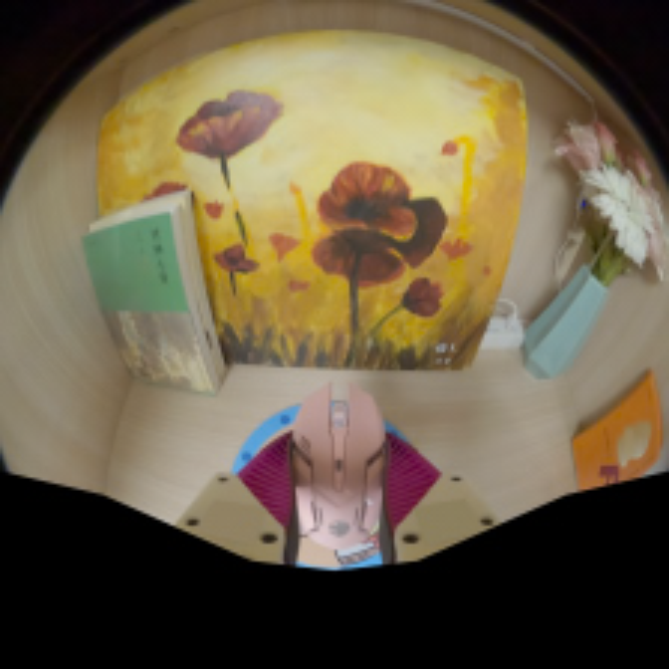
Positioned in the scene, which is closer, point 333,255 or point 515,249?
point 333,255

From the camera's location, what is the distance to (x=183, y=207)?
19.1cm

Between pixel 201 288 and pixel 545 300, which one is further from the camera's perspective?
pixel 545 300

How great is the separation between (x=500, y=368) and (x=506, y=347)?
0.05m

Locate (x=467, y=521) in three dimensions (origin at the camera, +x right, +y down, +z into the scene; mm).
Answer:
(48, 68, 66)

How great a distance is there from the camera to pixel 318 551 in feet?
0.65

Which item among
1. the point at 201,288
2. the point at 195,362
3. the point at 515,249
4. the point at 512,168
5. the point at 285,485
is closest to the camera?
the point at 285,485

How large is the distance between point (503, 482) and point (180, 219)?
1.512ft

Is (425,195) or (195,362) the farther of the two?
(195,362)

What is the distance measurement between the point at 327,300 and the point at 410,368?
149 mm

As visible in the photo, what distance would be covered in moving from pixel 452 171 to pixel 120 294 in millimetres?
369

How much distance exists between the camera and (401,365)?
331 mm

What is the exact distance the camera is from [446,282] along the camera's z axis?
25.3 centimetres

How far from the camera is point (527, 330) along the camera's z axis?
0.35 metres

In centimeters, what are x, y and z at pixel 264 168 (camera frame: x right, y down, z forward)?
(-6.3, -14.6, 19.2)

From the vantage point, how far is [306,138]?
17.4 cm

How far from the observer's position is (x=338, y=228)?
22.6cm

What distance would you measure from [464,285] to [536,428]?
0.25 meters

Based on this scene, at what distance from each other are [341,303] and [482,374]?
239 mm

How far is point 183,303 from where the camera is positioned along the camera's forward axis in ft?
0.76

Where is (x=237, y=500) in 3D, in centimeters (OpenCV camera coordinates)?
(-3.9, 6.7, 8.4)

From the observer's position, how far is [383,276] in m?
0.25

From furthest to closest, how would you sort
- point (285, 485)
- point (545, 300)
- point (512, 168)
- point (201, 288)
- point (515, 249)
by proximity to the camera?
1. point (545, 300)
2. point (515, 249)
3. point (201, 288)
4. point (512, 168)
5. point (285, 485)
